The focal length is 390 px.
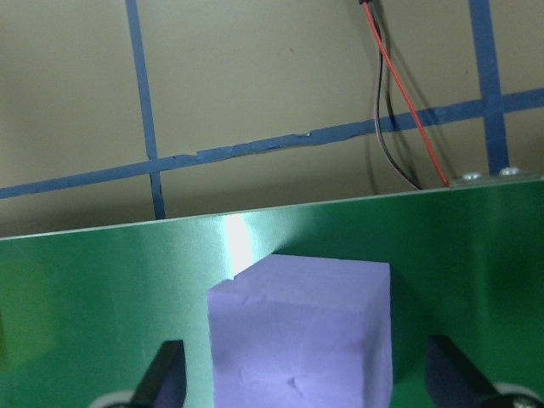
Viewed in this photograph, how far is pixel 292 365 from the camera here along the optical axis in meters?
0.143

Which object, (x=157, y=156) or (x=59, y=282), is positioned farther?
(x=157, y=156)

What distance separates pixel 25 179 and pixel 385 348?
0.362 m

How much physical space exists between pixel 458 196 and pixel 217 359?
0.394 ft

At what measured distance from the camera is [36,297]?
0.273 metres

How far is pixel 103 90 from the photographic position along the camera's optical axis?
12.91 inches

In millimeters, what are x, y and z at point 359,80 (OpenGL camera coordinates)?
(52, 77, -247)

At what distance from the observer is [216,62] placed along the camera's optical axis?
0.284 meters

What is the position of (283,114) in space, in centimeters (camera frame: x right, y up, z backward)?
(0.5, 6.1, -26.7)

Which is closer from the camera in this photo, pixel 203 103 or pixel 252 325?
pixel 252 325

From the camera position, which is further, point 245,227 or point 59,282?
point 59,282

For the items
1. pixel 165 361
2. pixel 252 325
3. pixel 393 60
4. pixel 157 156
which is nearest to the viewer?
pixel 165 361

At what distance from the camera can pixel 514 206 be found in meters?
0.158

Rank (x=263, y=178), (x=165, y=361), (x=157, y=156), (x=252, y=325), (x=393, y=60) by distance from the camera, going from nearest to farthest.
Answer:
(x=165, y=361)
(x=252, y=325)
(x=393, y=60)
(x=263, y=178)
(x=157, y=156)

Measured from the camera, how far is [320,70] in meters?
0.255

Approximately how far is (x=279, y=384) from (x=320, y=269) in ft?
0.171

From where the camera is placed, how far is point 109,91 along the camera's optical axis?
32.5 cm

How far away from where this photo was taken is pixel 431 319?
174mm

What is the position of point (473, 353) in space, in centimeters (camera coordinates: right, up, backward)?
(8.5, -6.4, -16.9)

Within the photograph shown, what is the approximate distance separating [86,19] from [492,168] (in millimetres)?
331

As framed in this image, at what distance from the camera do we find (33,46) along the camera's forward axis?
0.356m

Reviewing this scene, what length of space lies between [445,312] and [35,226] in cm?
36.5

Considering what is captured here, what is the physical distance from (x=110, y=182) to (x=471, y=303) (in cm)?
28.4
